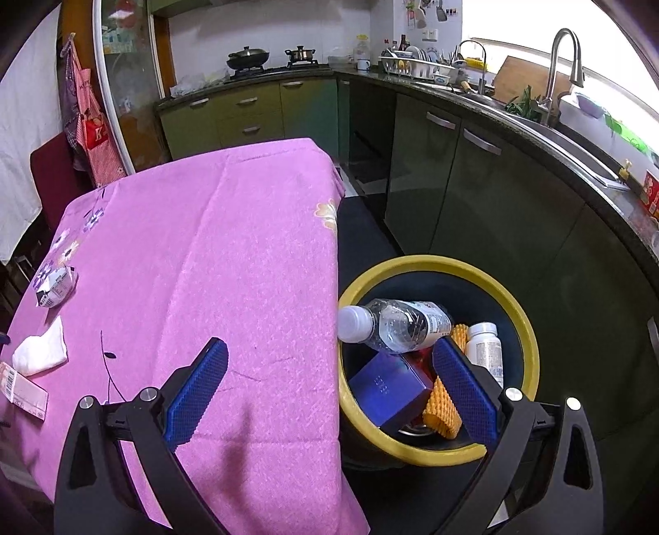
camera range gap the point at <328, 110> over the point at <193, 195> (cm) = 119.9
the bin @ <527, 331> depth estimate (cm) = 20.9
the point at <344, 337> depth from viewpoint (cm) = 20.6
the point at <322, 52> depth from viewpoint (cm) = 153.4
